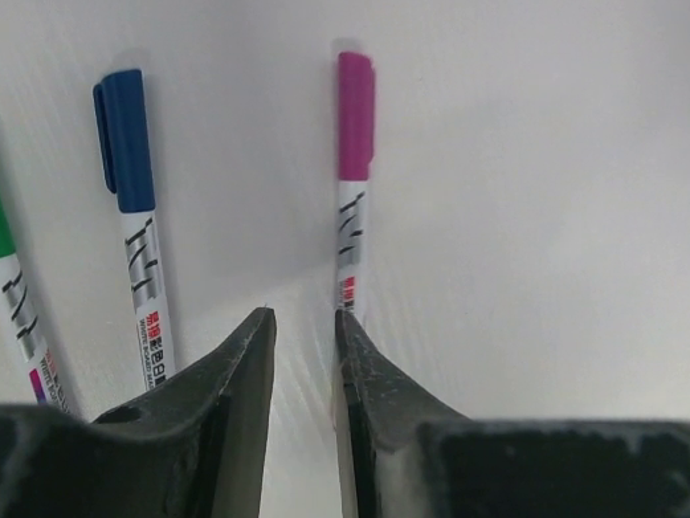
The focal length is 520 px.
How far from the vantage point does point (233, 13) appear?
160 mm

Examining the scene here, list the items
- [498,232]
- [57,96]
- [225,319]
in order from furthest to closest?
[498,232] > [225,319] > [57,96]

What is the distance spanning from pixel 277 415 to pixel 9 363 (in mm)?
90

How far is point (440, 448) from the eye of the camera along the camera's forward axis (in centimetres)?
3.8

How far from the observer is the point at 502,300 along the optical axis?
21.6cm

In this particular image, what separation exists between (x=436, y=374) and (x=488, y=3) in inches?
5.60

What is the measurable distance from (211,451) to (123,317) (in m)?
0.103

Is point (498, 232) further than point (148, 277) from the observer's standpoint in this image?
Yes

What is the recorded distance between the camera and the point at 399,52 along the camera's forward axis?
18.1cm

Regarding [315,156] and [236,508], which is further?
[315,156]

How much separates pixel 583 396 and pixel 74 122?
0.773ft

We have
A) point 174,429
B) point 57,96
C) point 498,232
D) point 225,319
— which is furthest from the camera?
point 498,232

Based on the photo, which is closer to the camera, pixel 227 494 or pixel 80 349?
pixel 227 494

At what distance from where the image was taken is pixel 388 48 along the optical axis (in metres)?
0.180

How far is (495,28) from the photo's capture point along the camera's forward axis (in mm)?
192

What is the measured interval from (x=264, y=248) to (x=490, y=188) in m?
0.092

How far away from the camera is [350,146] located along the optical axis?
0.175 m

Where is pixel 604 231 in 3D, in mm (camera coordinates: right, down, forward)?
(112, -12, 228)

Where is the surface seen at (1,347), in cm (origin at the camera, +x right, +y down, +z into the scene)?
(-10.6, 2.7, 15.4)

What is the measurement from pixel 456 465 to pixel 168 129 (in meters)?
0.150

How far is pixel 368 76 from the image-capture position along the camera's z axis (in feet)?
0.564

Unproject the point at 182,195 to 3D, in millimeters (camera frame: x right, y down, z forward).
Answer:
(-52, -20, 165)

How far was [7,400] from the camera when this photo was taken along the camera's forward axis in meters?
0.157
